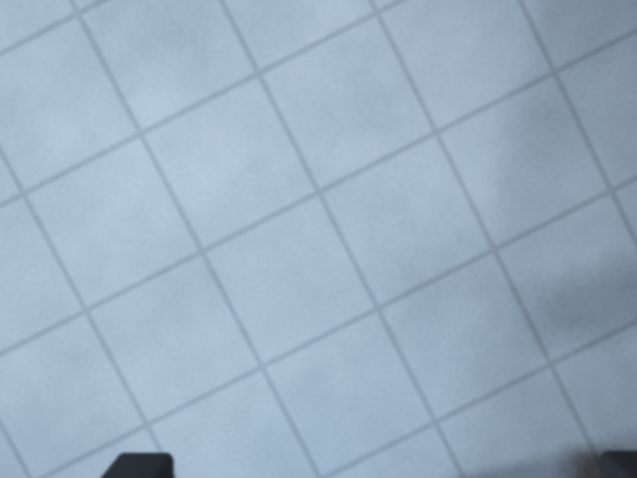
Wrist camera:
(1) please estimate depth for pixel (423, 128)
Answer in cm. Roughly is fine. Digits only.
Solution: 15
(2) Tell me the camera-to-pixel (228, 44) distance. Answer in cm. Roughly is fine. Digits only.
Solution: 15
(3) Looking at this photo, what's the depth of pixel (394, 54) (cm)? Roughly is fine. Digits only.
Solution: 15
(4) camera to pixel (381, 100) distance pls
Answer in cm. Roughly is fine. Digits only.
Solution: 15
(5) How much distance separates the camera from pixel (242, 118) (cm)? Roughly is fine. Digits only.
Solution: 15
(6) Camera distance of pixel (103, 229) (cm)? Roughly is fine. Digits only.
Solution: 15
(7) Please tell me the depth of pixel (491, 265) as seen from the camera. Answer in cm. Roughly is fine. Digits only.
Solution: 15
